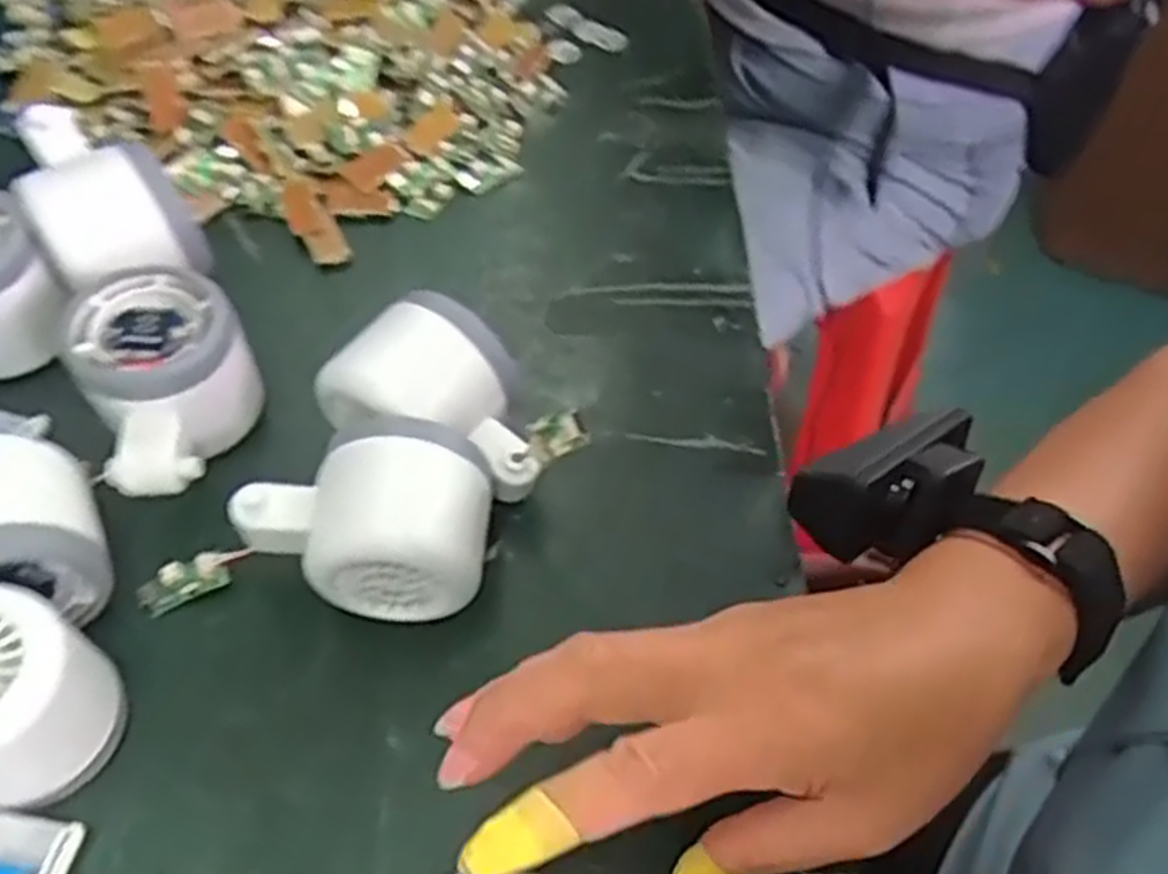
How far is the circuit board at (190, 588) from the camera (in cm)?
35.3
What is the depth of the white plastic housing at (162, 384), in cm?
36.4
